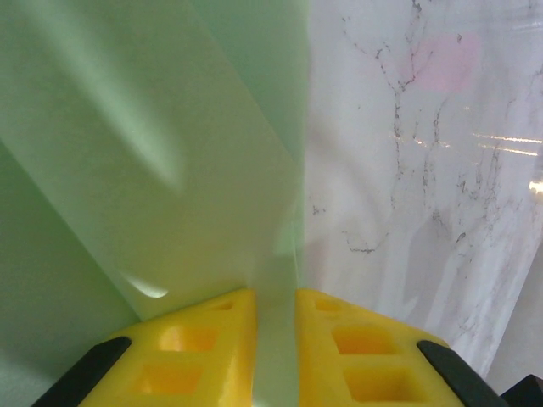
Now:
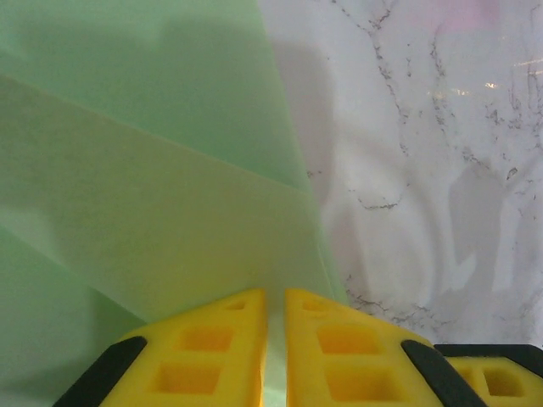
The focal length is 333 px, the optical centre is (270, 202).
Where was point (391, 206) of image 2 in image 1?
[370, 251]
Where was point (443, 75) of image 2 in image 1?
[437, 142]
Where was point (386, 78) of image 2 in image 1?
[396, 136]
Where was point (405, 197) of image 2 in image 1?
[381, 244]
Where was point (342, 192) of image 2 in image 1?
[336, 232]
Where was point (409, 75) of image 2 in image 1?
[414, 136]
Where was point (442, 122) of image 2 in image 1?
[426, 183]
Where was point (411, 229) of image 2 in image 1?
[378, 274]
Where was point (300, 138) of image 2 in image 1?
[318, 177]
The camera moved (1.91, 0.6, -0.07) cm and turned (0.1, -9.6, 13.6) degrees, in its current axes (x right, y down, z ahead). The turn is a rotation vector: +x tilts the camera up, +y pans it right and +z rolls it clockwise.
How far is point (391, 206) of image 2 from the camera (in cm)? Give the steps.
Match in image 1: (370, 251)
Lens distortion: small
Without the rotation = (370, 251) rotated by (-0.1, 9.6, -13.6) degrees = (444, 222)
Disparity in x = 444 - 391 = 53 px
Pixels from centre = 444 - 270 = 174 px
Depth = (focal length * move right - pixels from centre * move ahead) / disparity = (333 * 1.91 - 174 * (-0.07)) / 53 = (636.03 - (-12.18)) / 53 = 648.21 / 53 = 12.2 cm
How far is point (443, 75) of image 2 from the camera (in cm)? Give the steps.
Match in image 1: (437, 142)
Lens distortion: small
Without the rotation = (437, 142) rotated by (-0.1, 9.6, -13.6) degrees = (492, 88)
Disparity in x = 492 - 443 = 49 px
Pixels from centre = 492 - 270 = 222 px
Depth = (focal length * move right - pixels from centre * move ahead) / disparity = (333 * 1.91 - 222 * (-0.07)) / 49 = (636.03 - (-15.54)) / 49 = 651.57 / 49 = 13.3 cm
